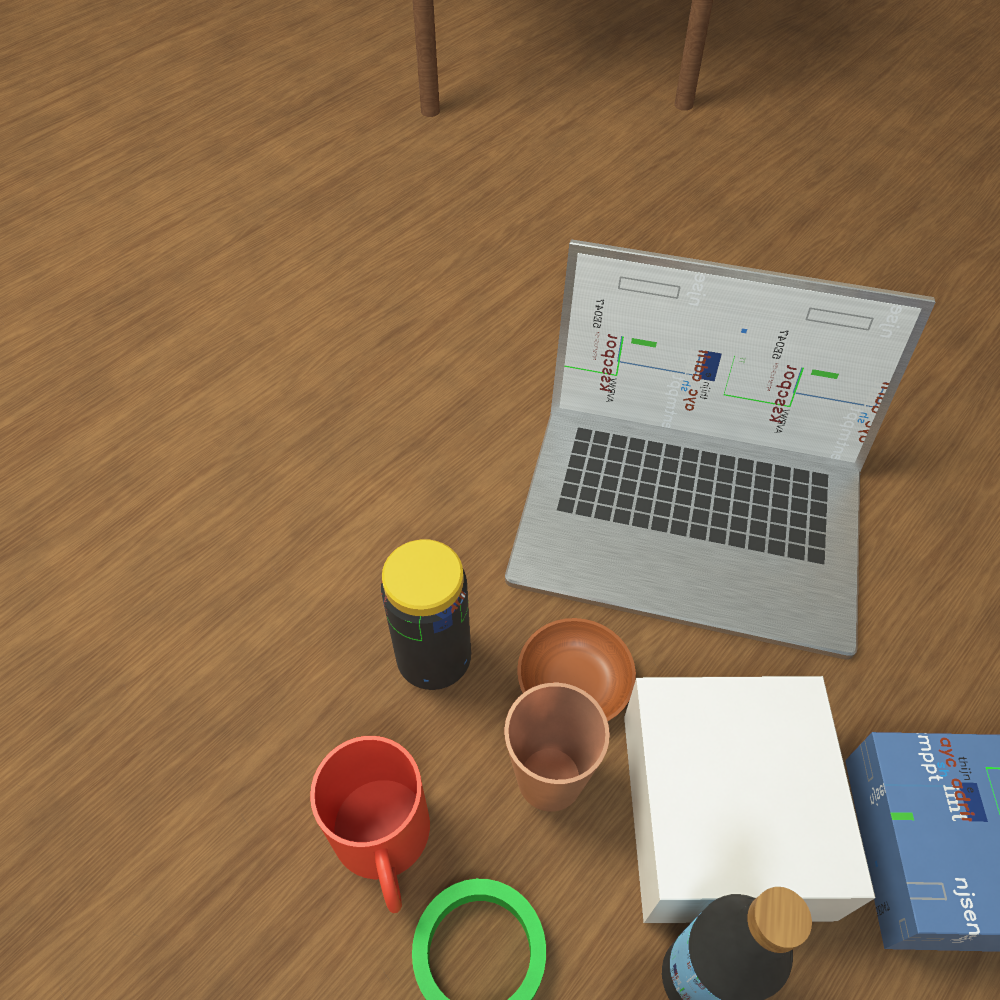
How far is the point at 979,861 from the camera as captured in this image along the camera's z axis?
25.35 inches

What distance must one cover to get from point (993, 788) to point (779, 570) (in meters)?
0.256

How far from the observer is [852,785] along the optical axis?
0.738m

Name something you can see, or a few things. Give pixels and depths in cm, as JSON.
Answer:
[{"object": "bottle", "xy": [738, 947], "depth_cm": 50.9}, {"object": "cup", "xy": [555, 743], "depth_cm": 74.8}]

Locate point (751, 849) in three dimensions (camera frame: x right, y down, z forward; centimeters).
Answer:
(17.9, 24.9, 63.1)

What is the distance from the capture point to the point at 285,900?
2.268 feet

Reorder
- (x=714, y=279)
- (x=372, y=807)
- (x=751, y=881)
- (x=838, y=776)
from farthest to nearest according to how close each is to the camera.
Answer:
(x=714, y=279), (x=372, y=807), (x=838, y=776), (x=751, y=881)

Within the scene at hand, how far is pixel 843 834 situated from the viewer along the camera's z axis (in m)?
0.637

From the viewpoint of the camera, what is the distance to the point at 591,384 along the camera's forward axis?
0.927m

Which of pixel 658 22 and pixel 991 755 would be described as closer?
pixel 991 755

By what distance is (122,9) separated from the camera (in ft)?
4.916

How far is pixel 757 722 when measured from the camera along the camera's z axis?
686 millimetres

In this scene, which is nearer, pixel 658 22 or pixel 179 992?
pixel 179 992

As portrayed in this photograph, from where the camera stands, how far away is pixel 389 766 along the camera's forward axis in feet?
2.330

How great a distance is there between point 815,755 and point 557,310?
60.9cm

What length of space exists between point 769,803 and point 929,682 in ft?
0.806

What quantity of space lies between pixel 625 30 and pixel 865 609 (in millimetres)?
1083

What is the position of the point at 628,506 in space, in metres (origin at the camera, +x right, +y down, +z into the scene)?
(0.129, 0.007, 0.892)
